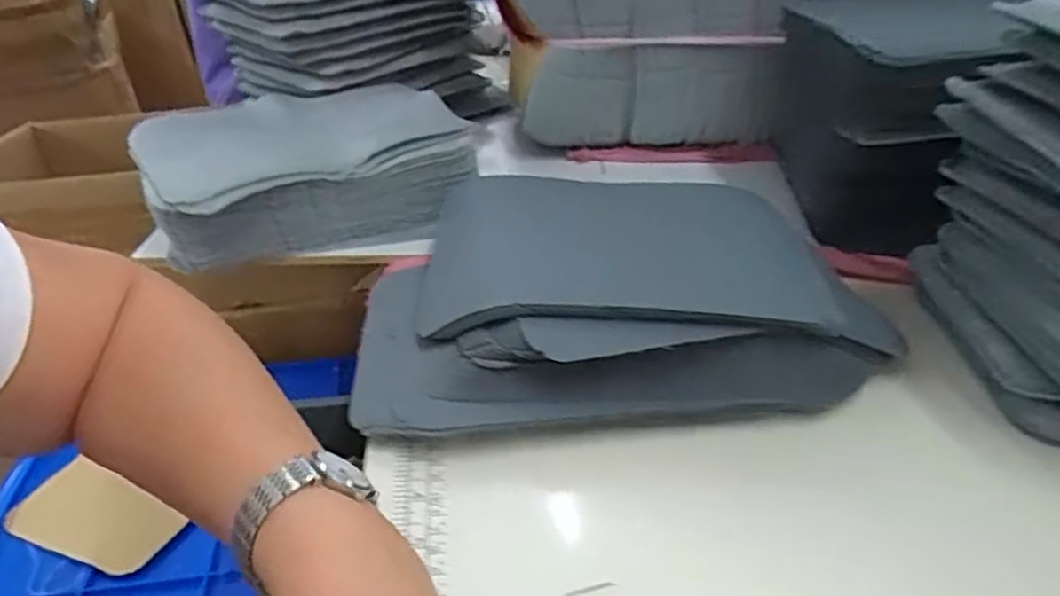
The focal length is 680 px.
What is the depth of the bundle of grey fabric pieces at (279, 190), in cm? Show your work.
Edge pixels: (142, 193), (474, 140)
Physical size ~ 26.8 cm
Size in pixels = sqrt((474 - 142)**2 + (193 - 140)**2) = 336 px
Depth = focal length * physical size / size in pixels = 680 * 26.8 / 336 = 54.2 cm
